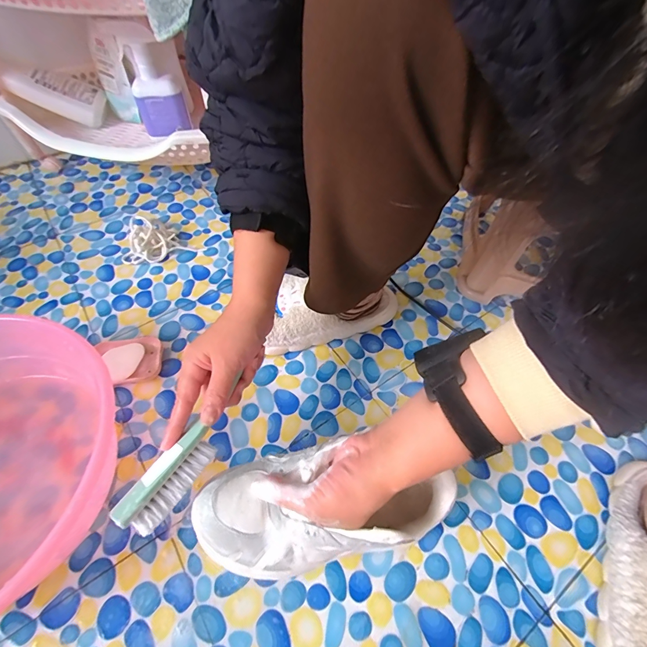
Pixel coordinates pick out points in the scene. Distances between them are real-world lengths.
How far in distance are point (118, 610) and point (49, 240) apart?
0.63 meters

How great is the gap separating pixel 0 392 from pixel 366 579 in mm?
529

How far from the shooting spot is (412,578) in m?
0.38

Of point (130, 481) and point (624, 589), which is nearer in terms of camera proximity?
point (624, 589)

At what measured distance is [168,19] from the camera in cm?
41.8

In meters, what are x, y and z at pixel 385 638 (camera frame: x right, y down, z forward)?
(0.064, 0.322, 0.355)

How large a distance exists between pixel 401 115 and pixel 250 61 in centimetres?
11.5

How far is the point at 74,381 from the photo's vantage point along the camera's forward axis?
464 millimetres

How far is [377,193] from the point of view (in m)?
0.24

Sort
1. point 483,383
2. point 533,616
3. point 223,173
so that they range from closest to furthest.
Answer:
1. point 483,383
2. point 223,173
3. point 533,616

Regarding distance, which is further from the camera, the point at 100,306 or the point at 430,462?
the point at 100,306

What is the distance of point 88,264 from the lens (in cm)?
63.2

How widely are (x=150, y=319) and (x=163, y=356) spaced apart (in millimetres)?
83

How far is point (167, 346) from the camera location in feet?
1.76

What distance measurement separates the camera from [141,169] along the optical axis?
811 mm

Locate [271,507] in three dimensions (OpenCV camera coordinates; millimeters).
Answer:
(-46, 162, 305)

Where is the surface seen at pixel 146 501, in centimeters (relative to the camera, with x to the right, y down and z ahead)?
(-14.5, 14.5, 28.3)

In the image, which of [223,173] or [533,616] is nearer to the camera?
[223,173]

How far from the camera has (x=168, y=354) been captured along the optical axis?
1.736 ft

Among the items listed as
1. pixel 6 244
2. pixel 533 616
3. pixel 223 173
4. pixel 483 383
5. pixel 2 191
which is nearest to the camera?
pixel 483 383

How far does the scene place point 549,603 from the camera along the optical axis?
14.71 inches

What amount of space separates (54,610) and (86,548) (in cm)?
5.5

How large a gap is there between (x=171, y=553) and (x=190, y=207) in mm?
618
